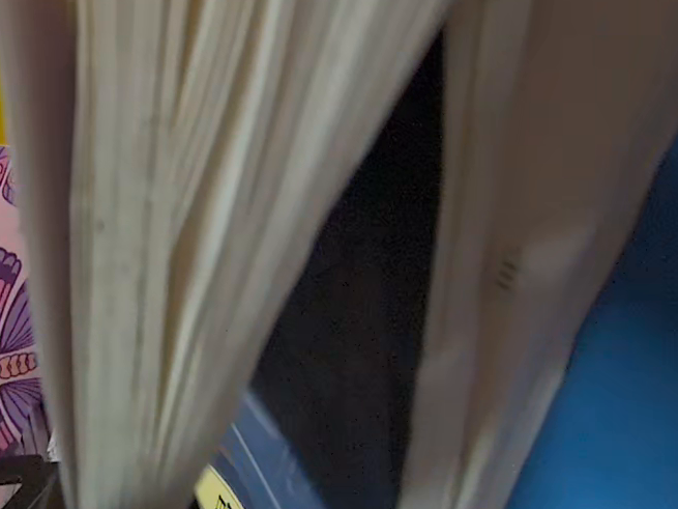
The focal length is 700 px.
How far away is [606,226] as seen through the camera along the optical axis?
11.7 cm

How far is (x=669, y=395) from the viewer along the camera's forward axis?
118mm

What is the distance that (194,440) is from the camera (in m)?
0.076

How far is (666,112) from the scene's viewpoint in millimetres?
110

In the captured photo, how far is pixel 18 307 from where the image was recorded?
2.317ft

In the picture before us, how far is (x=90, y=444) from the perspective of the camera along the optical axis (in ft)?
0.240
